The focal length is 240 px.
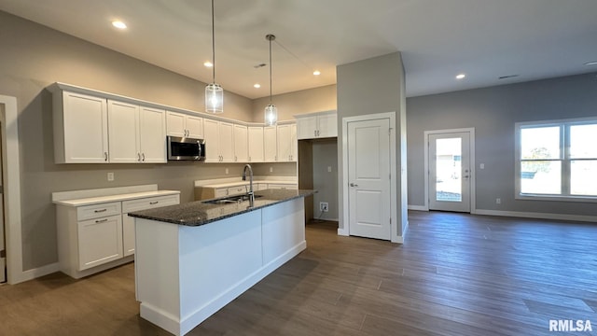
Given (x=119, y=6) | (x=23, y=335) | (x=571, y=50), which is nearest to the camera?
(x=23, y=335)

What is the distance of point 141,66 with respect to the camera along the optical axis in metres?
4.09

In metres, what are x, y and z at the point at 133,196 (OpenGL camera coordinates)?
(-2.33, -0.40, -3.44)

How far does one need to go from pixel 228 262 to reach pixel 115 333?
0.97m

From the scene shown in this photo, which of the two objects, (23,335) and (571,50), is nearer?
(23,335)

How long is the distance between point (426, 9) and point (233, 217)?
3.24 metres

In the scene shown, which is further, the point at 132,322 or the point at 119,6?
the point at 119,6

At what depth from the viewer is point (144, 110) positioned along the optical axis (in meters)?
3.81

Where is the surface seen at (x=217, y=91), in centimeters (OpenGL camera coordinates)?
(-90, 86, -272)

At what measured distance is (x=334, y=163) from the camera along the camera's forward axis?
5629 millimetres

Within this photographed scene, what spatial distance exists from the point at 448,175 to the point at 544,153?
6.45 ft

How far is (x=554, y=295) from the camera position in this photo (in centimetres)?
240

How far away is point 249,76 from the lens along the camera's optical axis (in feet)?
16.0

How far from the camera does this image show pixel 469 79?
543cm

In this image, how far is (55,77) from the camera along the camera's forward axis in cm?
316

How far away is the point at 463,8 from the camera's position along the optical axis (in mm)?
2865

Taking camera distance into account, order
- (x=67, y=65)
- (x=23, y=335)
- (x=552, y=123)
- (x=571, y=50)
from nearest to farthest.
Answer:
(x=23, y=335) → (x=67, y=65) → (x=571, y=50) → (x=552, y=123)

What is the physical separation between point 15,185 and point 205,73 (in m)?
3.15

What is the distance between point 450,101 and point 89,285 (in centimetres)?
791

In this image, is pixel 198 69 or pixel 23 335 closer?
pixel 23 335

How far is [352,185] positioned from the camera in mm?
4418

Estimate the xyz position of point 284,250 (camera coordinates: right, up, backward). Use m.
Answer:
(-0.18, -1.12, -3.30)

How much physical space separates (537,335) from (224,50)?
4753 mm
